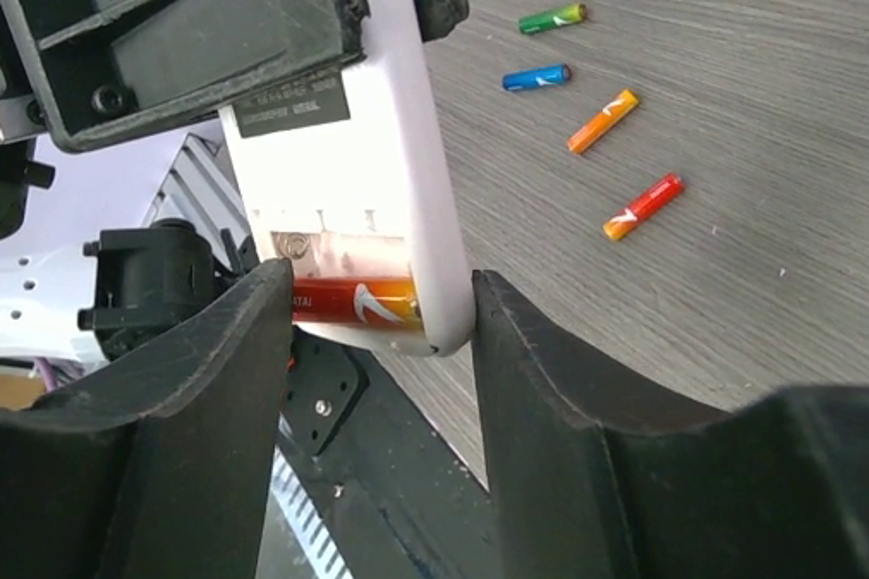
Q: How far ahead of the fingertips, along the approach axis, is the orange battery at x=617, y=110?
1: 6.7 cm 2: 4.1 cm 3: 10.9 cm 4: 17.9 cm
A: 4
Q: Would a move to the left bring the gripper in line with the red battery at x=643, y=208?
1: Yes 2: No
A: 2
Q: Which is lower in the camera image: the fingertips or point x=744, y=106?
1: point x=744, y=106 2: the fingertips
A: 2
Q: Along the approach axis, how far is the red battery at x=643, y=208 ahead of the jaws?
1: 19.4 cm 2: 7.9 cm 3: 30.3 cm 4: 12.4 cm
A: 4
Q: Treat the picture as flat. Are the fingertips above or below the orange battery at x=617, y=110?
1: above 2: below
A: 2
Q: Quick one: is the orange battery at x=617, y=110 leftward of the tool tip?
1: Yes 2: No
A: 2
